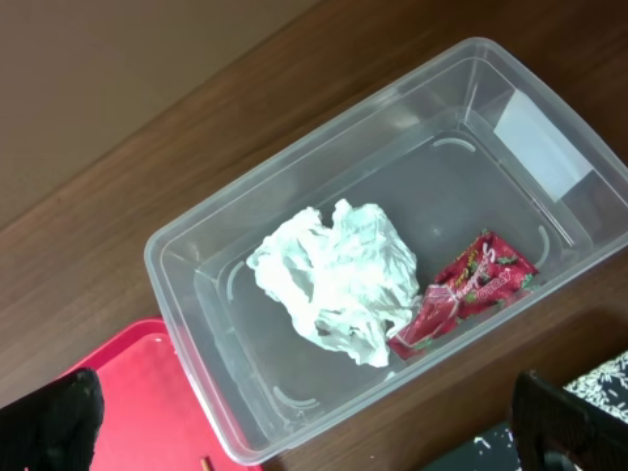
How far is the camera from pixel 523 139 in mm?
347

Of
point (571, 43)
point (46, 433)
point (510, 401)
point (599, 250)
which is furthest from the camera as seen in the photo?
point (571, 43)

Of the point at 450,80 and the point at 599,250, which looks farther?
the point at 450,80

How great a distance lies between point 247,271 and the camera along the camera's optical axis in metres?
0.409

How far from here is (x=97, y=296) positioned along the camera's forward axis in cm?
44.0

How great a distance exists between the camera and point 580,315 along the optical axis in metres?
0.348

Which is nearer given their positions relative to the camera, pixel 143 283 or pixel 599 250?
pixel 599 250

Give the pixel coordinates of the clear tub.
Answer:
(229,262)

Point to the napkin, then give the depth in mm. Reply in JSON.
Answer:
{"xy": [340, 283], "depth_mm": 358}

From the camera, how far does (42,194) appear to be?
1.606 feet

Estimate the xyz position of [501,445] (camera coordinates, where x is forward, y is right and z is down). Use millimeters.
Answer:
(322, 142, 159)

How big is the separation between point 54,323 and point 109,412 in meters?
0.118

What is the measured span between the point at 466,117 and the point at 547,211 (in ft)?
0.374

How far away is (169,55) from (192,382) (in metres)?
0.331

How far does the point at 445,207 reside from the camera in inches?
15.50

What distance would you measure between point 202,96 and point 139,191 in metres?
0.132

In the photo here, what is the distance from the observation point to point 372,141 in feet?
1.240

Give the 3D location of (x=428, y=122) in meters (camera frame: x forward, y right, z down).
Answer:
(0.394, 0.106, -0.105)

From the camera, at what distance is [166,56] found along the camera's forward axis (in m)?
0.435
